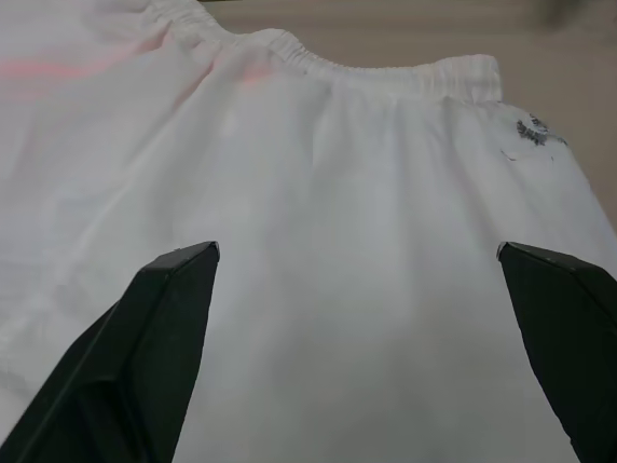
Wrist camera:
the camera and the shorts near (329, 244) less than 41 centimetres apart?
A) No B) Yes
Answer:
B)
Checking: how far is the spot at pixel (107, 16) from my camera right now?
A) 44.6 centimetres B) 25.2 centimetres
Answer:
B)
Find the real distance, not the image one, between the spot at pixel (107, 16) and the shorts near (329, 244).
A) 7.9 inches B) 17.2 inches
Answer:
A)
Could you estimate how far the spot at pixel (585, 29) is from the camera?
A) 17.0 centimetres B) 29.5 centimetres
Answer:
B)
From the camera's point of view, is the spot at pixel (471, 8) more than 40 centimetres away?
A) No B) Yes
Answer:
A)
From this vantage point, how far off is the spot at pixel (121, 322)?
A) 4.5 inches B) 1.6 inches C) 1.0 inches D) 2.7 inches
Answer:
D)
